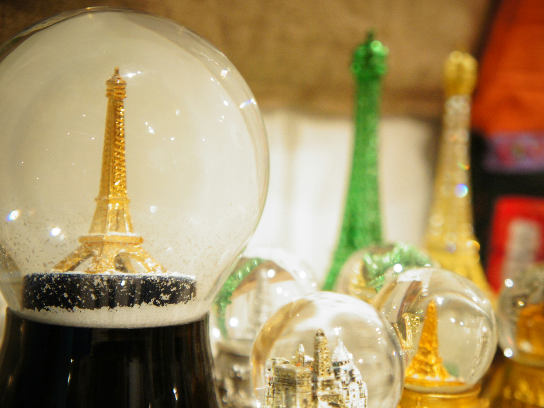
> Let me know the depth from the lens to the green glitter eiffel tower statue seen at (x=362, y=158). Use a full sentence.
Measured from the camera, the green glitter eiffel tower statue seen at (x=362, y=158) is 38.9 centimetres away.
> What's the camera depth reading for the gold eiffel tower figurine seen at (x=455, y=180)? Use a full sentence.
The z-distance from the camera to the gold eiffel tower figurine seen at (x=455, y=180) is 42.7 centimetres.
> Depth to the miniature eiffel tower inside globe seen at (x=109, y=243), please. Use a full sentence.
The camera is separated from the miniature eiffel tower inside globe seen at (x=109, y=243) by 24.3 centimetres.
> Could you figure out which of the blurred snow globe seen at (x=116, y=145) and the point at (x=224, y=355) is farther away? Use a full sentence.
Ranking the blurred snow globe seen at (x=116, y=145) and the point at (x=224, y=355) by depth, the farther comes out as the point at (x=224, y=355).
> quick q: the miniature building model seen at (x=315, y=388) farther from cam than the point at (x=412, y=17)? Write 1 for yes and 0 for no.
0
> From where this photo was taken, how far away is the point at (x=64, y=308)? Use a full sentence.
The distance from the camera to the point at (x=64, y=308) is 23.2 centimetres.
